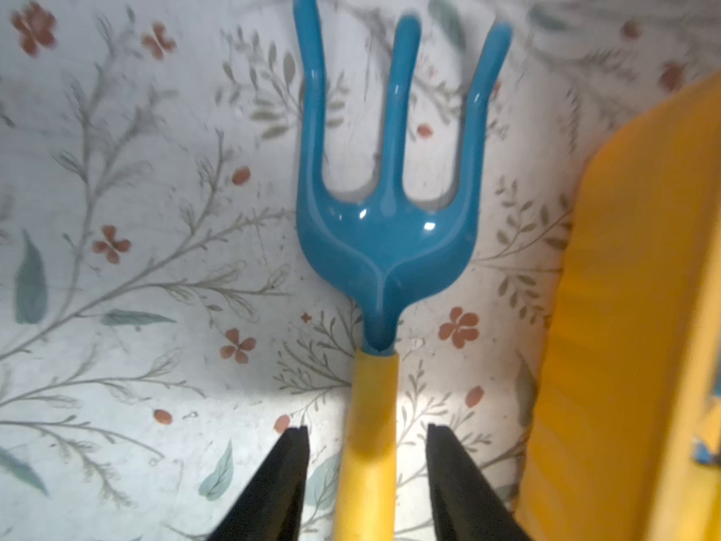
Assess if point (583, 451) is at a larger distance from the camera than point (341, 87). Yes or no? no
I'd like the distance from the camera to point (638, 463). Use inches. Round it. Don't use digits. three inches
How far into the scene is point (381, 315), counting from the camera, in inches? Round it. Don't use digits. five inches
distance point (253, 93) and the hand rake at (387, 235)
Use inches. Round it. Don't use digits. three inches
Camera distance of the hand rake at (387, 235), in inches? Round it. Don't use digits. five inches
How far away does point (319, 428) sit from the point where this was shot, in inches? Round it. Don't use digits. five inches
